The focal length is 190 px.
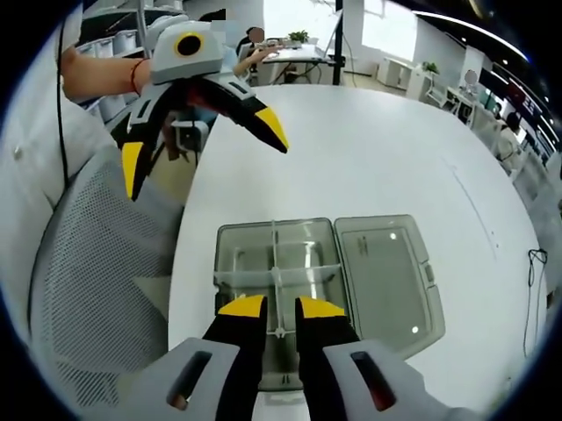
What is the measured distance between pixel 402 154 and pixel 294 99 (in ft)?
1.135

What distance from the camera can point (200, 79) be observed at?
0.145m

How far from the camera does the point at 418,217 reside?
23.3 cm

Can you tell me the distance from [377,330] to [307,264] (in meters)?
0.107

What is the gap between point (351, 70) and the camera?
3.334 metres

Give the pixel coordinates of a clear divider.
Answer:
(274, 254)

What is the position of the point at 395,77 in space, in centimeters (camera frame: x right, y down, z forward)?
(269.7, -325.3, 285.9)

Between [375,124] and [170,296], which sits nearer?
[170,296]

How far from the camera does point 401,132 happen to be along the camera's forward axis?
381 mm

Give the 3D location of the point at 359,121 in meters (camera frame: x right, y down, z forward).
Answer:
(0.196, -0.236, 0.397)

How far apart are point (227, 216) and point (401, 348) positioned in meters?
0.267

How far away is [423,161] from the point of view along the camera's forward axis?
0.311 metres

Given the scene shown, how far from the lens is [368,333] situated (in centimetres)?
13.5

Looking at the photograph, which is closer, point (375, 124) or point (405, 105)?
point (375, 124)

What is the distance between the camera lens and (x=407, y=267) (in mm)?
171

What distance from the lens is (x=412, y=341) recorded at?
12.1 cm

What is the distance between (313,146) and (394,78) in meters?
4.799

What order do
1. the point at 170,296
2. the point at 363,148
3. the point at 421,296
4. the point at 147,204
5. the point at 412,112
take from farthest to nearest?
the point at 412,112
the point at 363,148
the point at 147,204
the point at 170,296
the point at 421,296
